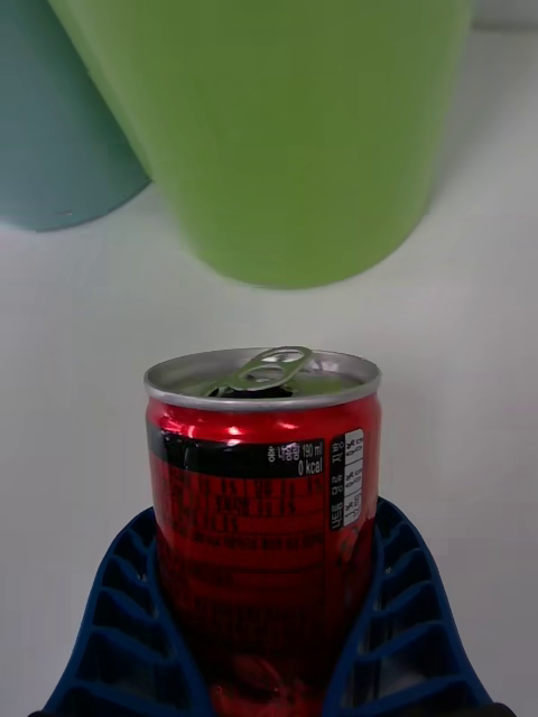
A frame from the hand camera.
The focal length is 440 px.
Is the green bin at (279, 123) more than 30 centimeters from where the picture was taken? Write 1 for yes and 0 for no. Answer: 0
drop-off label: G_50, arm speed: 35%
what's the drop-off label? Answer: The drop-off label is G_50.
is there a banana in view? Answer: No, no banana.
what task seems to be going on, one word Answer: Sorting
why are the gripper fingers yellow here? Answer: They aren't yellow, the gripper fingers are dark blue.
